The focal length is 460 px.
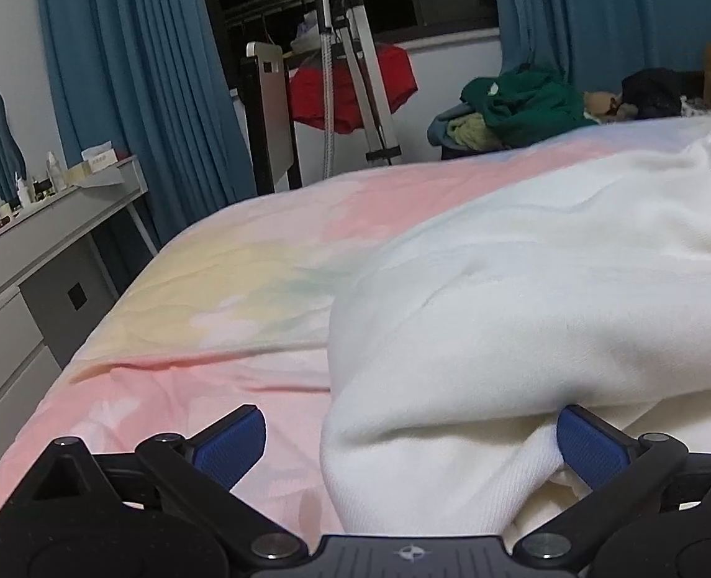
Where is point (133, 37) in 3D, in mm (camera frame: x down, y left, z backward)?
(-1056, 971, -1601)

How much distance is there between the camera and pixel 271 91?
1.088 metres

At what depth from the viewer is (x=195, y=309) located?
43.4cm

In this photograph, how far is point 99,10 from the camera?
1537mm

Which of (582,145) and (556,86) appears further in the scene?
(556,86)

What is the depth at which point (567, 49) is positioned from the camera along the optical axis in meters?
1.478

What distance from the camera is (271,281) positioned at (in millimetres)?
448

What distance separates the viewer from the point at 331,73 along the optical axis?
3.815 feet

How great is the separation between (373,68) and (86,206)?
107.9 centimetres

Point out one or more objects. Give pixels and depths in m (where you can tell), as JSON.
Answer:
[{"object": "pastel tie-dye bed", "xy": [210, 302]}, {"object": "red garment", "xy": [395, 74], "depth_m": 1.340}, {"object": "white dresser", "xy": [5, 302]}, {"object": "white sweatpants", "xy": [595, 302]}]

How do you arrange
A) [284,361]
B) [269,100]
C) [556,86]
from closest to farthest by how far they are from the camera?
[284,361], [269,100], [556,86]

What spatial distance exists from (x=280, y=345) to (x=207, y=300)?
0.529ft

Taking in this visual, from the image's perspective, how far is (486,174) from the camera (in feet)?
1.781

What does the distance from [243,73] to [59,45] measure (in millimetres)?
1456

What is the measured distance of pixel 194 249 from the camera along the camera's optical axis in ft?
1.830

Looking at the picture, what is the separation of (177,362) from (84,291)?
1.896 meters

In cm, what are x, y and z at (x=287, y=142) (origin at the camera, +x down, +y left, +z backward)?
(-42.0, 20.1, -128.3)

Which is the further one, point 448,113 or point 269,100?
point 448,113
